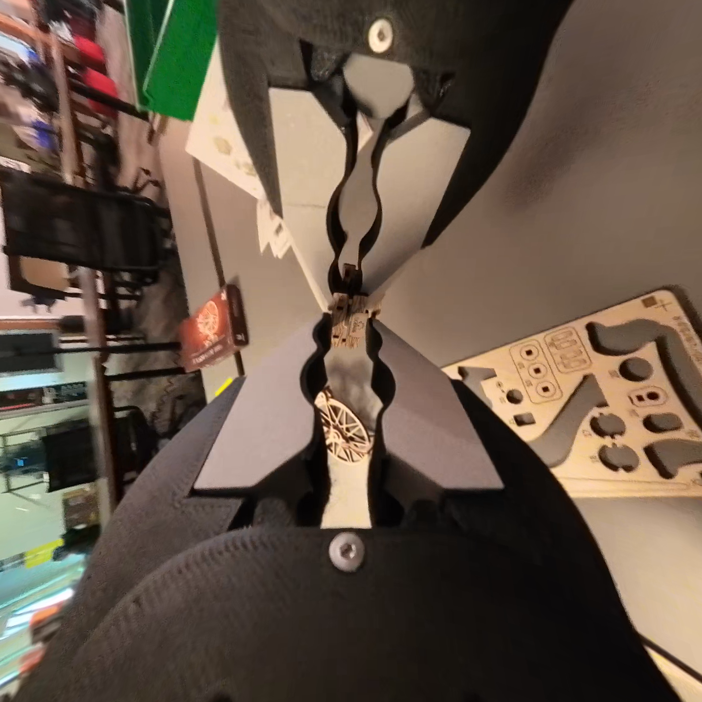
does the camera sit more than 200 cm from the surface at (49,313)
Yep

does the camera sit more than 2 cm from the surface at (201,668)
Yep

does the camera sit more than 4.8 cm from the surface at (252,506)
Yep

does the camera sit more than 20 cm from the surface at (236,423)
Nope

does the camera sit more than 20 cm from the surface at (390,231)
Nope

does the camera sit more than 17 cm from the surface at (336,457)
Yep

